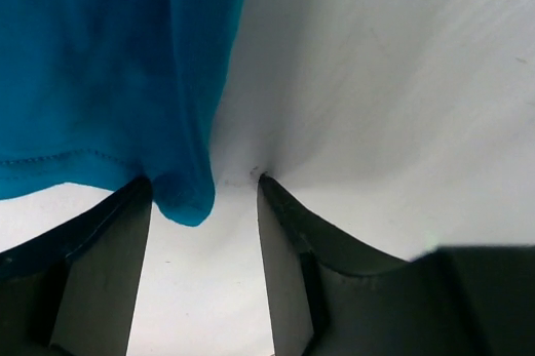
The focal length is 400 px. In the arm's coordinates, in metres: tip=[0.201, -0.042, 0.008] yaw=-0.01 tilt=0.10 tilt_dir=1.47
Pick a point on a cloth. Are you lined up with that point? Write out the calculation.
Cloth: at (66, 12)
Going straight down, the gripper lands at: (203, 182)
Error right in the picture ~ -0.027 m
Error up in the picture ~ 0.077 m
Picture right, in the arm's axes = (cos(yaw), sin(yaw)) = (cos(-0.01), sin(-0.01)) = (1.000, -0.010)
Picture up, in the arm's axes = (-sin(yaw), cos(yaw)) = (0.010, 1.000)
Move = error right * picture right + error up * picture up = -0.027 * (1.000, -0.010) + 0.077 * (0.010, 1.000) = (-0.026, 0.077) m
Target = tip + move = (0.201, -0.042) + (-0.026, 0.077) = (0.175, 0.035) m
Distance to move = sqrt((-0.026)**2 + 0.077**2) = 0.081 m
Lined up (within 0.02 m)? 0.081 >= 0.02, so no
